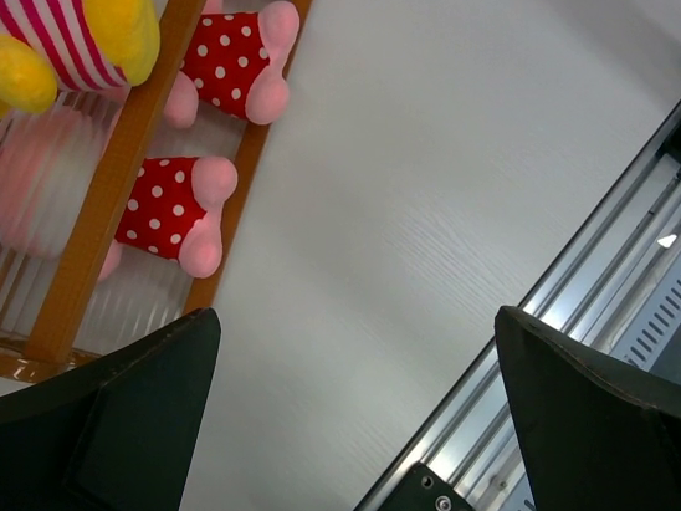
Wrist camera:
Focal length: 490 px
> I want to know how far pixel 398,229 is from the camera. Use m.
0.457
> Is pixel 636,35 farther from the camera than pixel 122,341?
Yes
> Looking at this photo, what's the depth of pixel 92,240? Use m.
0.272
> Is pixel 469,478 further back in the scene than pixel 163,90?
Yes
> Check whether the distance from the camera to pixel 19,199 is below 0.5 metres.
Yes
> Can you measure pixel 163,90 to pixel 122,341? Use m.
0.219
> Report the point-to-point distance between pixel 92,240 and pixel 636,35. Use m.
0.591
